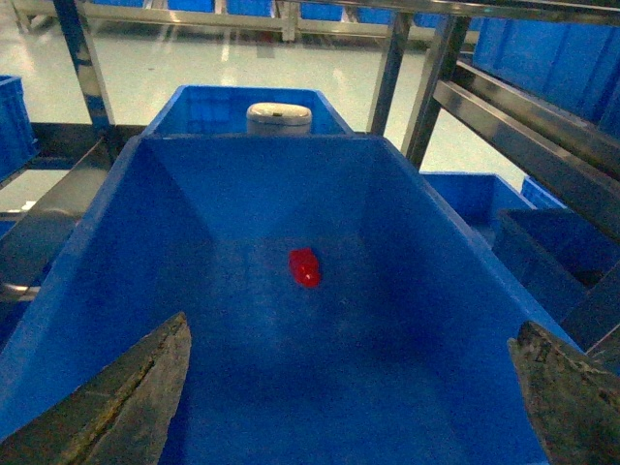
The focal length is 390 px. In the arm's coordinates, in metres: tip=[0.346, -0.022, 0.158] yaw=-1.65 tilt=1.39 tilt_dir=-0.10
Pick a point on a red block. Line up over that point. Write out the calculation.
Red block: at (305, 268)
Where the gripper would land: below the picture
Offset right in the picture ≈ -0.005 m
Offset up in the picture ≈ 0.323 m
Picture right, in the arm's axes = (cos(yaw), sin(yaw)) = (cos(-1.65), sin(-1.65)) = (-0.079, -0.997)
Picture up, in the arm's axes = (-sin(yaw), cos(yaw)) = (0.997, -0.079)
Move = offset right × picture right + offset up × picture up = -0.005 × (-0.079, -0.997) + 0.323 × (0.997, -0.079) = (0.322, -0.021) m
Target = tip + move = (0.346, -0.022) + (0.322, -0.021) = (0.668, -0.043) m
Distance to move = √(0.322² + (-0.021)²) = 0.323 m
Lined up to begin with (within 0.02 m)? 0.323 ≥ 0.02, so no
